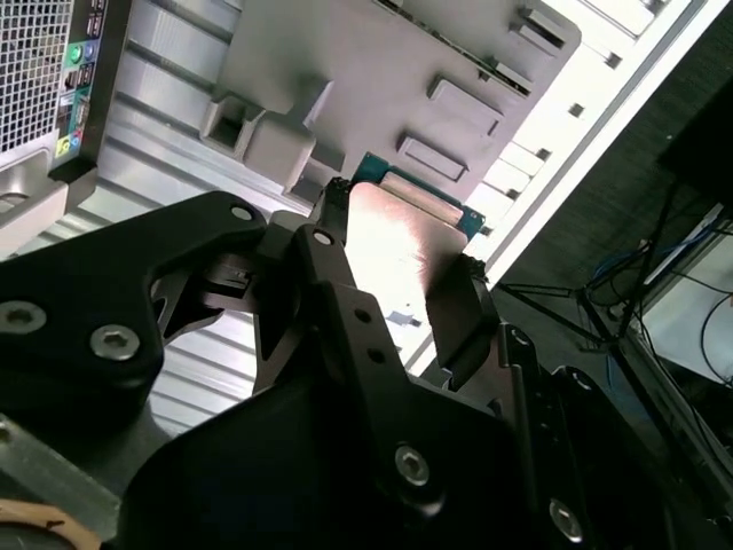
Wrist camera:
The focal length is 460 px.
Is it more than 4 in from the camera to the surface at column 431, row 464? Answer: Nope
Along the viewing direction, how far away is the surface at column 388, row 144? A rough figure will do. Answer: 36 cm
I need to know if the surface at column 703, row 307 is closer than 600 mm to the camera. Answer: Nope
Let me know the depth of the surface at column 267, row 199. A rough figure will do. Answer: 40 cm
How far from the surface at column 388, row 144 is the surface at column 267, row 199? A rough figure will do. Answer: 12 cm
